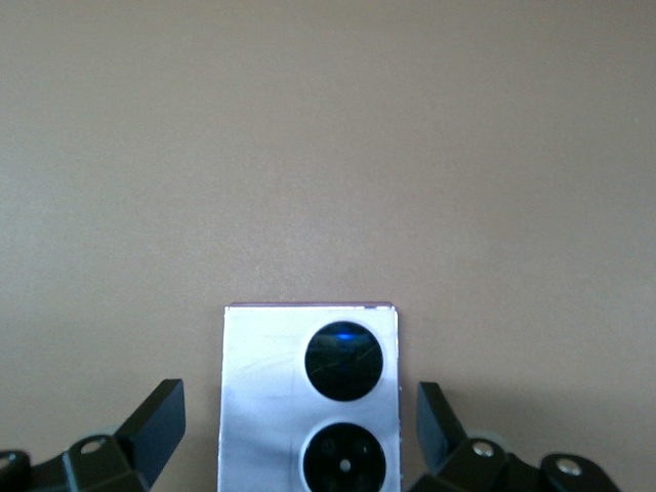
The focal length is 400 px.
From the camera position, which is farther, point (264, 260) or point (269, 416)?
point (264, 260)

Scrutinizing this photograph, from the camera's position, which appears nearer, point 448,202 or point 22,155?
point 448,202

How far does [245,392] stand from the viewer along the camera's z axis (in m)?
0.17

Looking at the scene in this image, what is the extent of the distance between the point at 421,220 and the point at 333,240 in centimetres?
4.4

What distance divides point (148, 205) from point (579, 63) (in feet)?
0.77

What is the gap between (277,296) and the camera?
0.625ft

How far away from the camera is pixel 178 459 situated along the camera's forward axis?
0.584ft

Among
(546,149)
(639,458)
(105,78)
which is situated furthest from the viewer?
(105,78)

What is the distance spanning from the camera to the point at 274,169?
20.4 centimetres

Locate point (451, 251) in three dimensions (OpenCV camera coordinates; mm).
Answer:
(58, 2, 189)

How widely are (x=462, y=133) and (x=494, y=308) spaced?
8.8cm

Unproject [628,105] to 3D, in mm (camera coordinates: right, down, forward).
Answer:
(150, -72, 198)

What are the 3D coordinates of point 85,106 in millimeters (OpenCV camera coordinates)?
(-137, -79, 219)

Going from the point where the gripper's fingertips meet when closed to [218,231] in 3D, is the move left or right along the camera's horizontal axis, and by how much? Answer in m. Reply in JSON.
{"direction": "left", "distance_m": 0.045}

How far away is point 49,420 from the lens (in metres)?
0.19

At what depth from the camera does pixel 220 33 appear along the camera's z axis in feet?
0.73

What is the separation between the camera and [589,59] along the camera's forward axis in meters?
0.20

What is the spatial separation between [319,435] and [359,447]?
0.02 m

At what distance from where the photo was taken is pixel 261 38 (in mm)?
221

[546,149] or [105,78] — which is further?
[105,78]

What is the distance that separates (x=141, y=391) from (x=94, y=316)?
4.5 centimetres

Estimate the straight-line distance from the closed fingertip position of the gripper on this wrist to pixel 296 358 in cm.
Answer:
1.5

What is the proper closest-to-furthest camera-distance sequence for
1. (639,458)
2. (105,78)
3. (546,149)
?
(639,458)
(546,149)
(105,78)

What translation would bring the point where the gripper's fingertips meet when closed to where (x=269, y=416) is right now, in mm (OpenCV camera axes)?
(-15, 12, 4)

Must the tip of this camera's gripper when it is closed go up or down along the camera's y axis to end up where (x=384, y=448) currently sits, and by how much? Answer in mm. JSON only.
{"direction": "down", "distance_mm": 23}

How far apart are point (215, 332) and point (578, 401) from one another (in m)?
0.17

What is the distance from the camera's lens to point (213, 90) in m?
0.22
